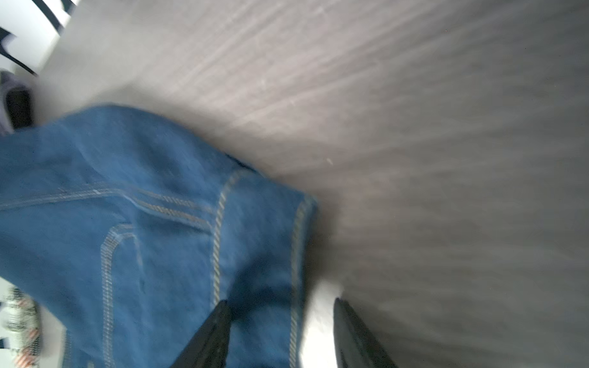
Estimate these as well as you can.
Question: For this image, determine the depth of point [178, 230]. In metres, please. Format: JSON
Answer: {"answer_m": 0.119}

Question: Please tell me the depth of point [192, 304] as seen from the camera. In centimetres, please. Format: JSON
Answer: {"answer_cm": 11.7}

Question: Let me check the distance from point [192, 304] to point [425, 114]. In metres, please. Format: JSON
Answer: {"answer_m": 0.139}

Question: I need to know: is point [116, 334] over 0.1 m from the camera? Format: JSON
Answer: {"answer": true}

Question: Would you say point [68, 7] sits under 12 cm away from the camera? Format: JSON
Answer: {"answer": false}

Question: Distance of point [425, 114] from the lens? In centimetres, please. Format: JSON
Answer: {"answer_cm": 7.9}

